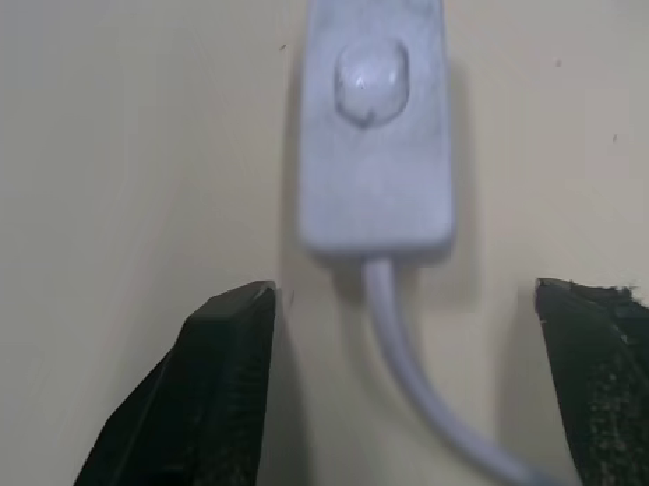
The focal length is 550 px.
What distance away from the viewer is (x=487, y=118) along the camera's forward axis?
0.373ft

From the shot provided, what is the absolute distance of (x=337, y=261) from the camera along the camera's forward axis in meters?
0.09

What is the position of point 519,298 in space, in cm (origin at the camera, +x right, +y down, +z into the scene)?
(3.7, 1.0, 10.2)

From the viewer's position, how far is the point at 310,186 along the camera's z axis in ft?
0.30

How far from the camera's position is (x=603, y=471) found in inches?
2.82

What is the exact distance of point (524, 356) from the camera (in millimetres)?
98

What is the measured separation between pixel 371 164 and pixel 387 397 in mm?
42

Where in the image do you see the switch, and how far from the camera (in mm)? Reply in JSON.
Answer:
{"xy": [376, 113], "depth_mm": 92}

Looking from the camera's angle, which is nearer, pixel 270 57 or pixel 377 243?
pixel 377 243

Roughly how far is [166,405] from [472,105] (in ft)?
0.28

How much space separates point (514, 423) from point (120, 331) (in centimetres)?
7.7

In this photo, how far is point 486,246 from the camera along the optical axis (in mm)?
106

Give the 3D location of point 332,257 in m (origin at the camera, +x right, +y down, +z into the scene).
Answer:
(0.001, 0.002, 0.090)

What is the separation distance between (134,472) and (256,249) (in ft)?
0.19

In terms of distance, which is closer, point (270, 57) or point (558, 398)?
point (558, 398)

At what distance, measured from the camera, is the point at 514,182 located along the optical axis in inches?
4.29

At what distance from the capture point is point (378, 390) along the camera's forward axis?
0.328 ft
